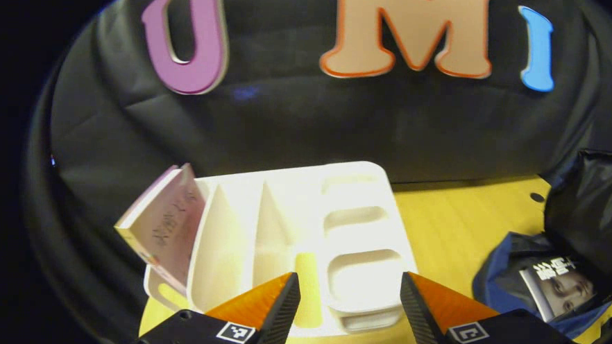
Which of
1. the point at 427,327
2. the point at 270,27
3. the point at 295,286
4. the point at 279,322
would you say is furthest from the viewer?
the point at 270,27

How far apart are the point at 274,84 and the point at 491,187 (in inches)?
25.88

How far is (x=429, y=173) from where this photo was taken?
0.485 metres

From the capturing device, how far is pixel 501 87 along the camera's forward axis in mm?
319

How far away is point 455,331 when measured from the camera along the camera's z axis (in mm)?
47

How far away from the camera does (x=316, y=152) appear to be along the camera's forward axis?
46.5 centimetres

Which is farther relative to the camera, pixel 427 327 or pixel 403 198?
pixel 403 198

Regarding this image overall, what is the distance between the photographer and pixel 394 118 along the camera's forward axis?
0.403 meters

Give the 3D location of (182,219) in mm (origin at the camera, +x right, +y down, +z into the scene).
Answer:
(-192, 76, 294)

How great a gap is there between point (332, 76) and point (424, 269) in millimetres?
430

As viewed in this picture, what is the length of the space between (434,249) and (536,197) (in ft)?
1.528

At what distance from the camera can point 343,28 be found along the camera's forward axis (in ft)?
0.962

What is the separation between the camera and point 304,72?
35.9 centimetres

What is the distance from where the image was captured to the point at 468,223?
394mm

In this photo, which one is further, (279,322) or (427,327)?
(279,322)

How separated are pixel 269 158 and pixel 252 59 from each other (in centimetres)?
23.6

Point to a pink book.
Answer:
(161, 227)

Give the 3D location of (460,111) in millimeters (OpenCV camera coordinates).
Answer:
(320, -156, 375)
